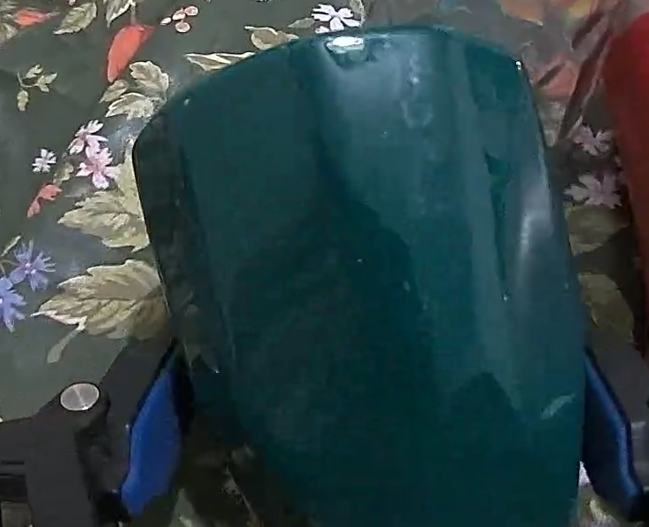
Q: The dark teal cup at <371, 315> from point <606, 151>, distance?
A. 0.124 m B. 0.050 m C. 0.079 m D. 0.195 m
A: A
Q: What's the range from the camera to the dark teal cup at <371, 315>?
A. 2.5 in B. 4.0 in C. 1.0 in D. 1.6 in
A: A
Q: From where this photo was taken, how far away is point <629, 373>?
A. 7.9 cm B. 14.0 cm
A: A
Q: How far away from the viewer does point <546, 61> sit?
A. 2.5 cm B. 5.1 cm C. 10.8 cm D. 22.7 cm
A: C
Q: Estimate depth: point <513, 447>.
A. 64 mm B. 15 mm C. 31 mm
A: A
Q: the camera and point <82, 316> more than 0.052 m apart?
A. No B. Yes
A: B
